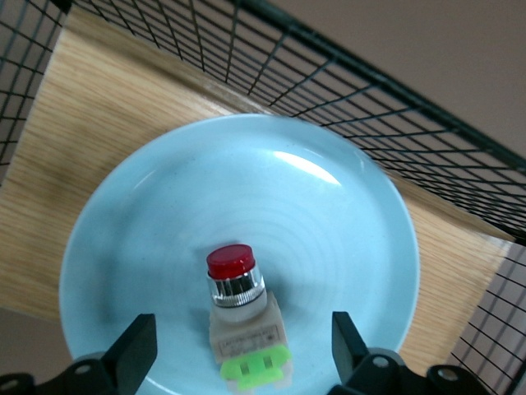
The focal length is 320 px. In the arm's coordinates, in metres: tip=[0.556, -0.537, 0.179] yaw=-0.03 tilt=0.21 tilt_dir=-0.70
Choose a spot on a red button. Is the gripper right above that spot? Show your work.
Red button: pixel (239, 312)
Where the gripper would land: (245, 321)
Offset right in the image: about -0.003 m
Offset up in the image: about 0.009 m
Image right, in the arm's axes = (cos(yaw), sin(yaw)) = (cos(-0.03), sin(-0.03)) = (1.000, -0.030)
Image up, in the arm's axes = (-sin(yaw), cos(yaw)) = (0.030, 1.000)
Move = offset right * image right + offset up * image up = -0.003 * (1.000, -0.030) + 0.009 * (0.030, 1.000) = (-0.003, 0.009) m
Target = tip + move = (0.556, -0.537) + (-0.003, 0.009) = (0.553, -0.528) m
Distance to move = sqrt((-0.003)^2 + 0.009^2) = 0.009 m
Lined up (within 0.02 m)? 0.009 < 0.02, so yes
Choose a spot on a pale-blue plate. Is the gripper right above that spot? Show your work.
Pale-blue plate: pixel (321, 215)
Where the gripper would land: (245, 321)
Offset right in the image: about 0.046 m
Offset up in the image: about 0.048 m
Image right, in the arm's axes = (cos(yaw), sin(yaw)) = (cos(-0.03), sin(-0.03)) = (1.000, -0.030)
Image up, in the arm's axes = (-sin(yaw), cos(yaw)) = (0.030, 1.000)
Move = offset right * image right + offset up * image up = 0.046 * (1.000, -0.030) + 0.048 * (0.030, 1.000) = (0.047, 0.047) m
Target = tip + move = (0.556, -0.537) + (0.047, 0.047) = (0.603, -0.490) m
Distance to move = sqrt(0.047^2 + 0.047^2) = 0.066 m
Lined up (within 0.02 m)? 0.066 >= 0.02, so no
